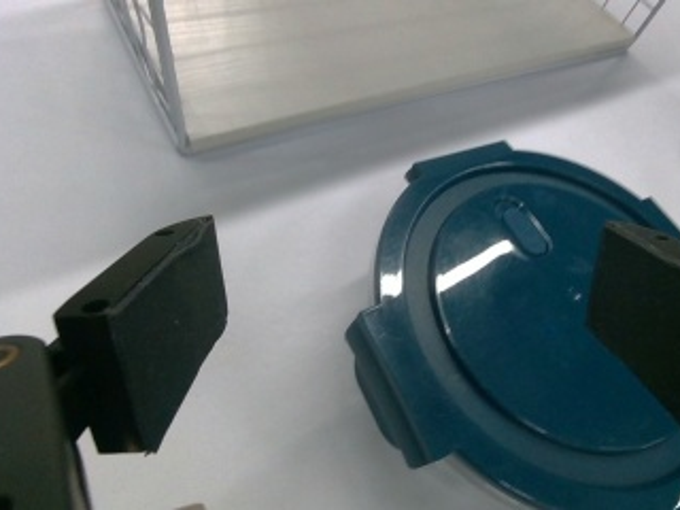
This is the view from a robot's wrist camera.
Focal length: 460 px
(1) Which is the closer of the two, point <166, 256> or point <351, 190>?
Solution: Point <166, 256>
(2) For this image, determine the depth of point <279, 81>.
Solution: 28.0 cm
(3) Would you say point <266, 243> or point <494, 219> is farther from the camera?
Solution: Point <266, 243>
